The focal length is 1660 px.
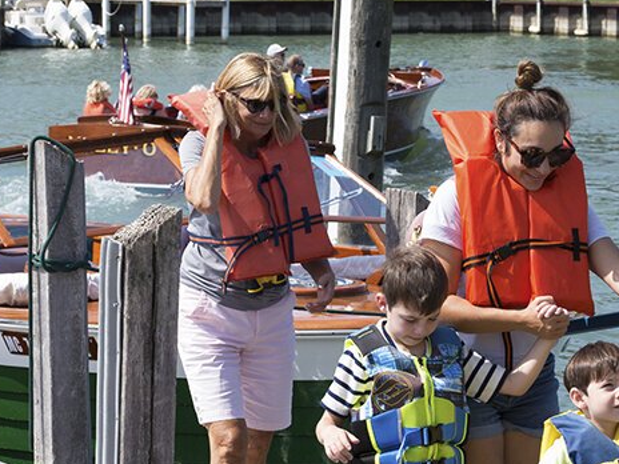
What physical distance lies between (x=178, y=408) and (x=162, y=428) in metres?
3.06

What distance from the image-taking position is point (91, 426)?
26.3ft

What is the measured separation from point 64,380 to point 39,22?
39913 mm

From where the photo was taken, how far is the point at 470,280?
486 centimetres

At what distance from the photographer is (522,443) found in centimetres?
490

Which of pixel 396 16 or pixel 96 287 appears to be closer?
pixel 96 287

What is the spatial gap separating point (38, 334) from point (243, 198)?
6.24 ft

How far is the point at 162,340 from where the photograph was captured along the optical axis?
530cm

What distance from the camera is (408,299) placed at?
4647 millimetres

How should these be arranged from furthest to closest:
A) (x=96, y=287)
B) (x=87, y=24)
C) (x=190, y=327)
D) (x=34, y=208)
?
(x=87, y=24), (x=96, y=287), (x=34, y=208), (x=190, y=327)

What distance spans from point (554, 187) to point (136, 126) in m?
7.14

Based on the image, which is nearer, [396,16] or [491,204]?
[491,204]

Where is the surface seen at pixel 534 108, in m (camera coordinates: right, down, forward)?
(0.65, -0.36, 4.78)

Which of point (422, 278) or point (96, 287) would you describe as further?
point (96, 287)

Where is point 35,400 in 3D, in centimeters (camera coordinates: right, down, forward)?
(-118, 72, 713)

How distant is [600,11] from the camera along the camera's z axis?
53.1 m

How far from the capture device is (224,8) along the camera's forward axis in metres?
47.7

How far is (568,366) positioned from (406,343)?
474 millimetres

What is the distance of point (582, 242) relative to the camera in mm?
4927

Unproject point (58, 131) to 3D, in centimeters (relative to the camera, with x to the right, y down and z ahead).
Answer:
(-198, -79, 1316)

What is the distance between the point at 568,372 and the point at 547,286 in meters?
0.40

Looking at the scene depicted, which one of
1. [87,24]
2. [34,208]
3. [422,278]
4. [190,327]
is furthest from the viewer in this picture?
[87,24]

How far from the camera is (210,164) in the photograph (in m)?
5.39
